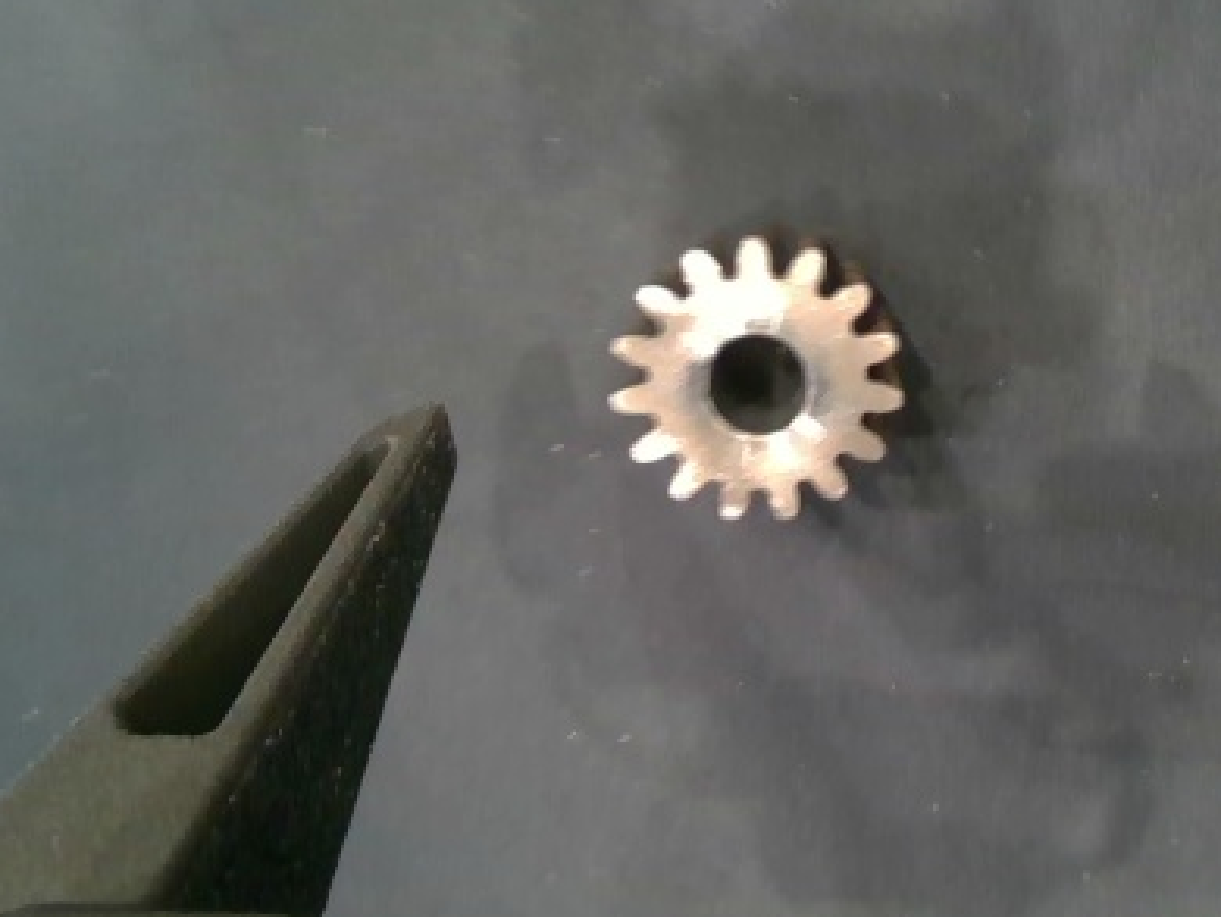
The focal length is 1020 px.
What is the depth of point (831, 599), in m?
0.19
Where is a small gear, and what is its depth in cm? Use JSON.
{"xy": [759, 392], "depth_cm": 15.9}
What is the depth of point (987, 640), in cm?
19.0
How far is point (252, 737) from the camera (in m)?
0.08
